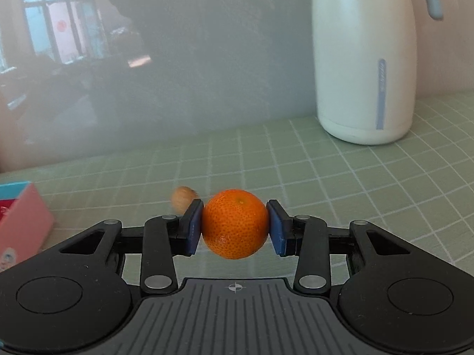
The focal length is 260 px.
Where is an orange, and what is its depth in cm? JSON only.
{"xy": [234, 224], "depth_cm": 11.8}
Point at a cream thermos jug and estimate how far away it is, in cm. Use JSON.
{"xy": [363, 25], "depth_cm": 21.7}
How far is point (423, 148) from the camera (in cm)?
24.5
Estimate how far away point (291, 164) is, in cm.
27.5
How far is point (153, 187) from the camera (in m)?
0.278
